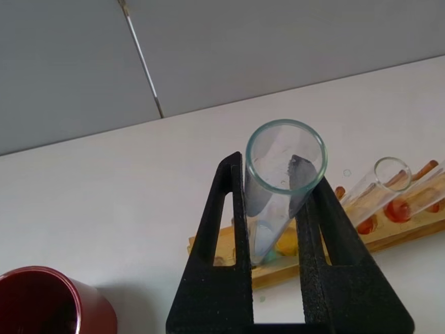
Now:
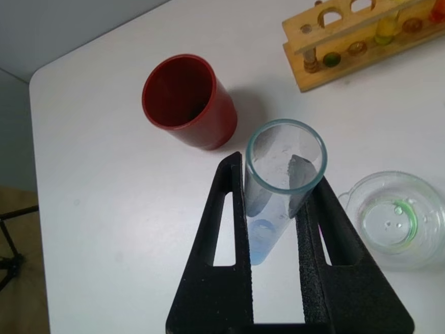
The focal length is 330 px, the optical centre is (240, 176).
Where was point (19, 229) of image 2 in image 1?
out of view
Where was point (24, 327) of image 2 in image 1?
out of view
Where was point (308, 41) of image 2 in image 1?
hidden
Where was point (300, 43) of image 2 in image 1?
hidden
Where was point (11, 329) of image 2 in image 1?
out of view
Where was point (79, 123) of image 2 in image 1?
out of view
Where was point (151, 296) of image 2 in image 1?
out of view
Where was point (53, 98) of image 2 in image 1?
out of view
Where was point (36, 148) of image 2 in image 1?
out of view
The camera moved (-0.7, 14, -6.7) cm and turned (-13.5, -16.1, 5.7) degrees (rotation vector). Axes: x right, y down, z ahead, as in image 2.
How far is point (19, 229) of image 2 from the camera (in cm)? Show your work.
Match in image 1: out of view, so can't triangulate
Depth ≈ 146.9 cm
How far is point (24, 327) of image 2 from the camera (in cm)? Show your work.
Match in image 1: out of view, so can't triangulate
Depth ≈ 133.1 cm
